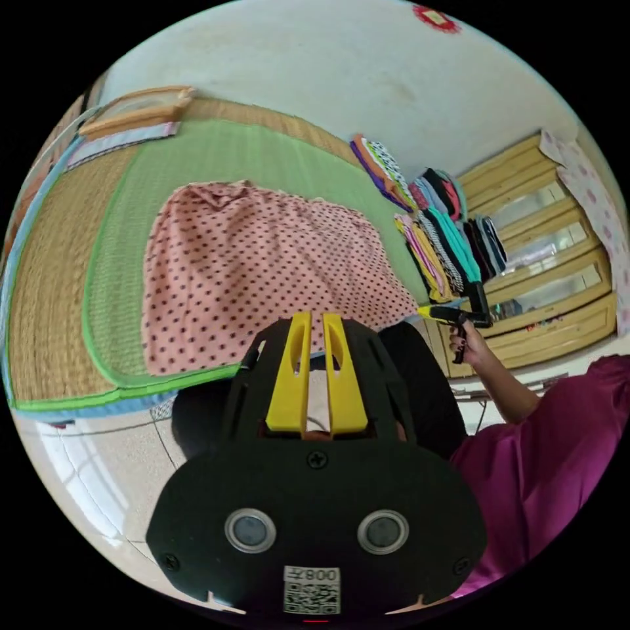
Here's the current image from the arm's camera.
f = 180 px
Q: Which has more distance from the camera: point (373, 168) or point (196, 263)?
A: point (373, 168)
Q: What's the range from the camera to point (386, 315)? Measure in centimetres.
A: 51 cm
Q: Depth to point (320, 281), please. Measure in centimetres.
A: 43 cm
